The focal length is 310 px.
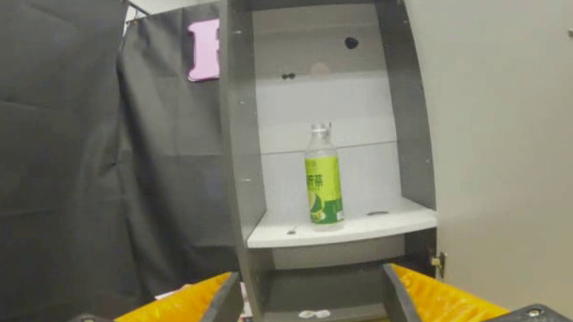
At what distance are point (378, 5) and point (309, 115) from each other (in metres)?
0.419

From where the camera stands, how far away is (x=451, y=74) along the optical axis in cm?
38.3

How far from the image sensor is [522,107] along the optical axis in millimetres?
237

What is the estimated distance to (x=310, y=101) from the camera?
0.794 m

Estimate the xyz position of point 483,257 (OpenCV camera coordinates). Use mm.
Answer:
(266, 167, 336)

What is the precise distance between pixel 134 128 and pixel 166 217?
44.3 centimetres

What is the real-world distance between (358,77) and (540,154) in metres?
0.630

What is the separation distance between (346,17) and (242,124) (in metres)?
0.521

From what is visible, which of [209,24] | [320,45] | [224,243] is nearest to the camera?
[320,45]

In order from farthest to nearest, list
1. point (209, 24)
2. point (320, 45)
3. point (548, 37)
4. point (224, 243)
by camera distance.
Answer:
point (209, 24) → point (224, 243) → point (320, 45) → point (548, 37)

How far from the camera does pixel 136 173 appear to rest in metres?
1.143

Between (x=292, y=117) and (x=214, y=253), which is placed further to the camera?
(x=214, y=253)

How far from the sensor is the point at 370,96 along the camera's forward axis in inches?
31.01

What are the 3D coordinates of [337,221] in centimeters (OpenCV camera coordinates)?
(9.3, 13.2, 55.3)

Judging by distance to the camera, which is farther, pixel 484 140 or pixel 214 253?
pixel 214 253

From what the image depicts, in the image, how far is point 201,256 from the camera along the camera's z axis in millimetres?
1107

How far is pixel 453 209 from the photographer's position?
429mm

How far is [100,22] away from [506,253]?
1.635 metres

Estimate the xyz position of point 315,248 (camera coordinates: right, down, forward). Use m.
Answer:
(0.074, 0.267, 0.775)

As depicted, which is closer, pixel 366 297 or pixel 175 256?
pixel 366 297

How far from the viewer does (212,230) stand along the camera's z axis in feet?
3.642

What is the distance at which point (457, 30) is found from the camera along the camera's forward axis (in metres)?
0.330

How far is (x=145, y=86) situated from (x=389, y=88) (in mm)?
1042
